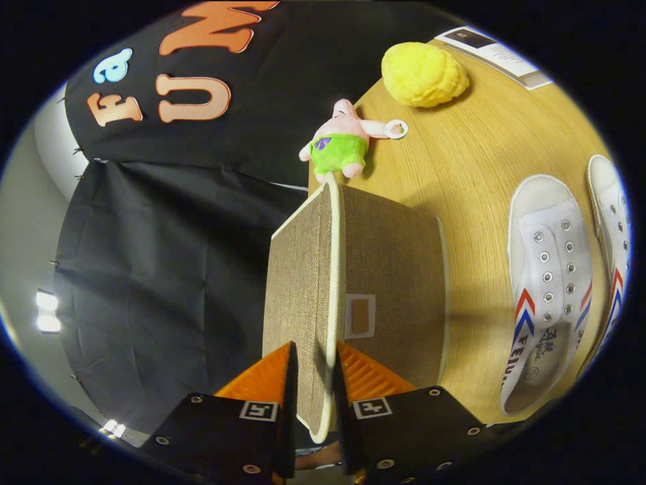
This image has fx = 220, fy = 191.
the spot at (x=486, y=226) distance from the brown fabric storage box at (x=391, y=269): 15.4 cm.
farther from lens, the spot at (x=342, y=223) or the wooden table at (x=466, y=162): The wooden table at (x=466, y=162).
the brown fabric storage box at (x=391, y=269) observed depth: 18.3 cm.
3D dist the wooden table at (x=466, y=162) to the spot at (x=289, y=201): 104.4 cm.
